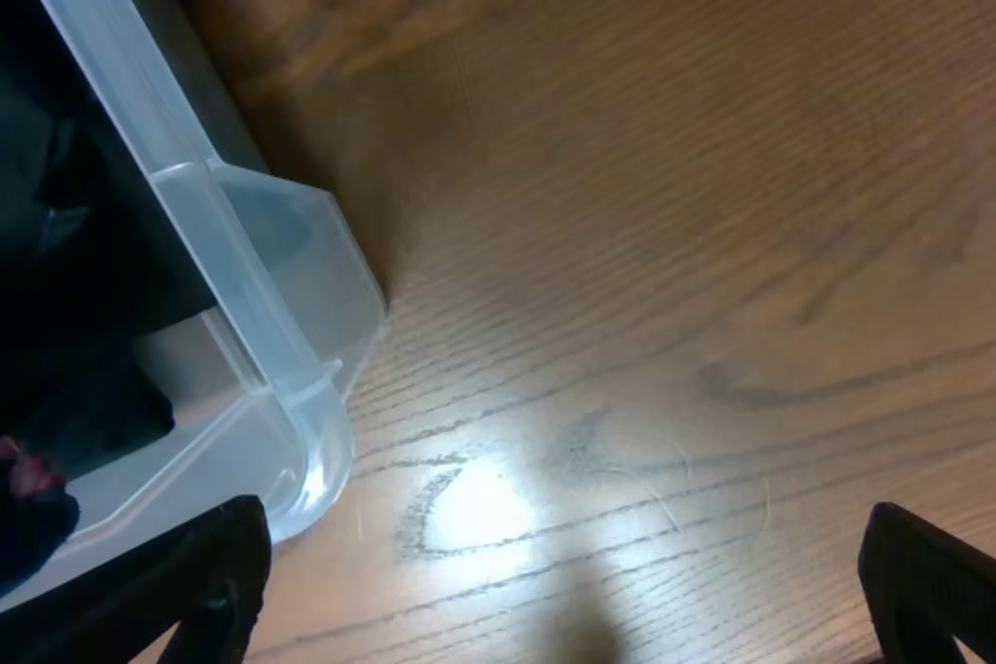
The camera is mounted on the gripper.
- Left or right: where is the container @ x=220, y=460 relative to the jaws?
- left
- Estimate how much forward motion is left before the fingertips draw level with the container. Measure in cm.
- 15.9cm
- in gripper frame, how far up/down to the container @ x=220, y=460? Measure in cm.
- down: 10.3cm
